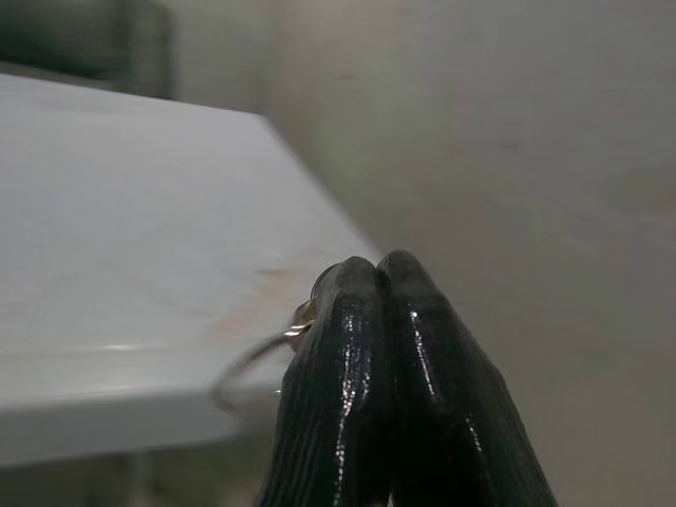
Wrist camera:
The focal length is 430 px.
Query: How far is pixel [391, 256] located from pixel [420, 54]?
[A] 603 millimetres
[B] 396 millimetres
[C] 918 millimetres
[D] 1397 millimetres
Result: C
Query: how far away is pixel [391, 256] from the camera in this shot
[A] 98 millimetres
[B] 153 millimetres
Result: A
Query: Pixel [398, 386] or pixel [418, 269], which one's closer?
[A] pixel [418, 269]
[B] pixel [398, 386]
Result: B
